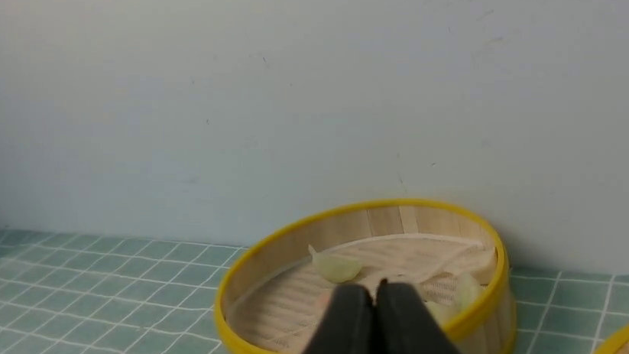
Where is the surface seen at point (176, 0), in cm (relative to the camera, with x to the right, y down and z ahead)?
(-14.7, -18.8, 74.3)

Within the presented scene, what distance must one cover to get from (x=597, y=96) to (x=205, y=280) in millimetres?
466

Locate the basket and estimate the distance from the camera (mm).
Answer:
(481,318), 519 mm

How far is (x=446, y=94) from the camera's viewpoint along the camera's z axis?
639 mm

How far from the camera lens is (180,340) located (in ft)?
2.286

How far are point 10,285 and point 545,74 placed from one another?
2.298ft

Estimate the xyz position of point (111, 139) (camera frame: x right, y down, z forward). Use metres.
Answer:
(-0.255, -0.048, 0.892)

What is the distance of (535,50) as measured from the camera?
581 mm

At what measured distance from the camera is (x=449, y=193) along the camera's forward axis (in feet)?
2.252

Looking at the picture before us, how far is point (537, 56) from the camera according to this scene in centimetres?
58.3

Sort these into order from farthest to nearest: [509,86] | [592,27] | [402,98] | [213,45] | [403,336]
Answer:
[213,45] → [402,98] → [509,86] → [592,27] → [403,336]

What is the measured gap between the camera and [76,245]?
38.57 inches

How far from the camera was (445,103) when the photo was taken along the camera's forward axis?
644 millimetres

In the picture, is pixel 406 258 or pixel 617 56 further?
pixel 406 258

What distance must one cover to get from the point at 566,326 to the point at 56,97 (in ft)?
2.203

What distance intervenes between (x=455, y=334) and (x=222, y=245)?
0.426m

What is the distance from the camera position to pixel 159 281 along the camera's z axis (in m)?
0.822

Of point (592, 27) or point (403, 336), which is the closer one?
point (403, 336)
